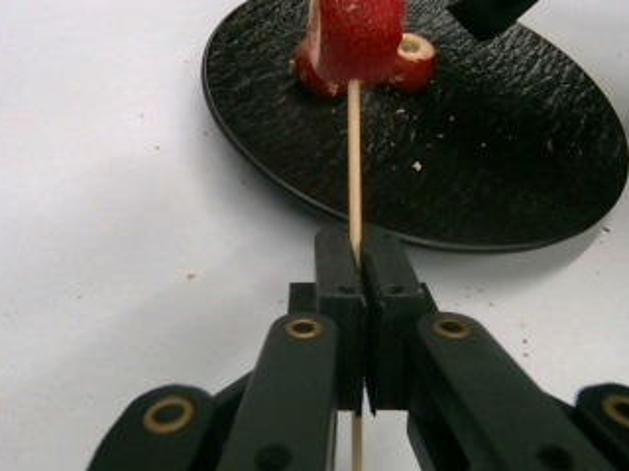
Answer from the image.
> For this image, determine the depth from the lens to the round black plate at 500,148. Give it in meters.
Approx. 0.208 meters.
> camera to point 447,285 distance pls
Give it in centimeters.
Approx. 16.8 centimeters.
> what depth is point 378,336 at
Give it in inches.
Approx. 3.1 inches.
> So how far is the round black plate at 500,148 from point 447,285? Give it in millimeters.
Approx. 83 millimeters.
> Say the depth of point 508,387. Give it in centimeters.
Approx. 5.7 centimeters.
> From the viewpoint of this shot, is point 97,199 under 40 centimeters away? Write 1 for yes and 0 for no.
1
